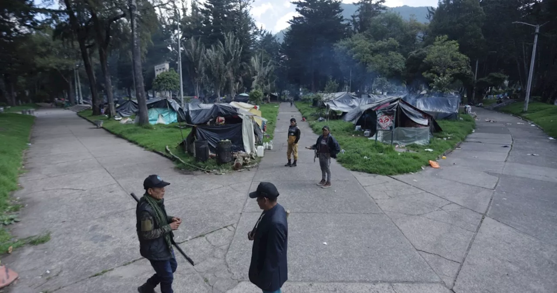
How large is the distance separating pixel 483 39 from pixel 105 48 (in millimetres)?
44043

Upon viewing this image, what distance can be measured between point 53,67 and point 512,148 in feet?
163

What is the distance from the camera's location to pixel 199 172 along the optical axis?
32.9 feet

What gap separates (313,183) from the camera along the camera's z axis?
875 centimetres

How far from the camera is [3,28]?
21719 millimetres

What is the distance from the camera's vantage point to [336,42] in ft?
176

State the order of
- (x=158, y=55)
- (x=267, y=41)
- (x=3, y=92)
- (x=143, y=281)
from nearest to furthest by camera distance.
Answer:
(x=143, y=281) < (x=3, y=92) < (x=158, y=55) < (x=267, y=41)

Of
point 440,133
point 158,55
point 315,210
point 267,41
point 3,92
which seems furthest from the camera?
point 267,41

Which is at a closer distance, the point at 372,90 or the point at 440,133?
the point at 440,133

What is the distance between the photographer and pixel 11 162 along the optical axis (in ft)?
33.1

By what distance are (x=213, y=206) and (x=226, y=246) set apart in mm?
1951

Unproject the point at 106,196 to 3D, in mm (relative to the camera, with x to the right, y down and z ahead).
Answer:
(-4392, 1275, 7754)

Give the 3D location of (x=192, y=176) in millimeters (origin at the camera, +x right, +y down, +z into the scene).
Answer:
(-2716, 947, 9625)

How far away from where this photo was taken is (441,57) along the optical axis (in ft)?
100

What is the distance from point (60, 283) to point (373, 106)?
51.3 ft

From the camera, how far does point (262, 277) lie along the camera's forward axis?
116 inches

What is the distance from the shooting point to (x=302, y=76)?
203 feet

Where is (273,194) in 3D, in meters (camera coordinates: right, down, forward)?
(-0.05, 0.46, 2.90)

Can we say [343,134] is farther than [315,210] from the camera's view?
Yes

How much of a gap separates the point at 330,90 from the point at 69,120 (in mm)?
31852

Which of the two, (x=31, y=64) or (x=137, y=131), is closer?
(x=137, y=131)

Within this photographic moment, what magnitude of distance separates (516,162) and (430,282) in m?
10.3

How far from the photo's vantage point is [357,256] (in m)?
4.88
